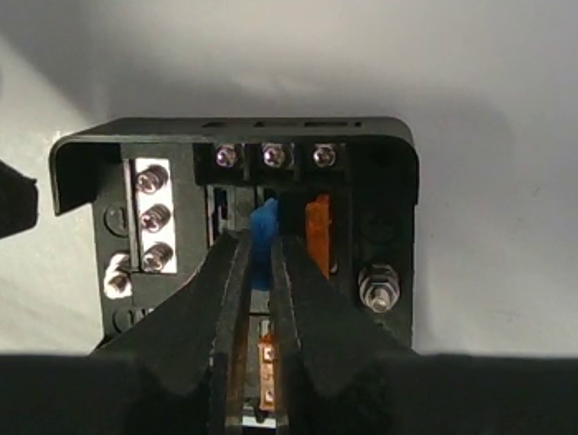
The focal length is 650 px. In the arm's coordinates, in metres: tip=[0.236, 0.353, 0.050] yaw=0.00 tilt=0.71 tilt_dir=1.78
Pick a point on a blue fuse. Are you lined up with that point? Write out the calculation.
Blue fuse: at (263, 225)
Where the gripper would land if lowered straight down: (247, 246)
Gap right in the picture: about 0.005 m
Gap up in the picture: about 0.008 m
Picture right, in the arm's axes = (cos(yaw), sin(yaw)) = (cos(0.00), sin(0.00)) = (1.000, 0.000)
Picture up, in the arm's axes = (-sin(yaw), cos(yaw)) = (0.000, 1.000)
Move = gap right * picture right + gap up * picture up = 0.005 * (1.000, 0.000) + 0.008 * (0.000, 1.000) = (0.005, 0.008) m
Goal = tip + move = (0.236, 0.353) + (0.005, 0.008) = (0.241, 0.361) m
Length of the move = sqrt(0.005^2 + 0.008^2) = 0.009 m
Lined up (within 0.02 m)? 0.009 < 0.02, so yes
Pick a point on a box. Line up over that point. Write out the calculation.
Box: at (393, 194)
Where the gripper would land if lowered straight down: (247, 246)
Gap right in the picture: about 0.032 m
Gap up in the picture: about 0.013 m
Picture right, in the arm's axes = (cos(yaw), sin(yaw)) = (cos(0.00), sin(0.00)) = (1.000, 0.000)
Picture up, in the arm's axes = (-sin(yaw), cos(yaw)) = (0.000, 1.000)
Move = gap right * picture right + gap up * picture up = 0.032 * (1.000, 0.000) + 0.013 * (0.000, 1.000) = (0.032, 0.013) m
Goal = tip + move = (0.236, 0.353) + (0.032, 0.013) = (0.268, 0.366) m
Length of the move = sqrt(0.032^2 + 0.013^2) = 0.035 m
Lined up to begin with (within 0.02 m)? 0.035 >= 0.02, so no
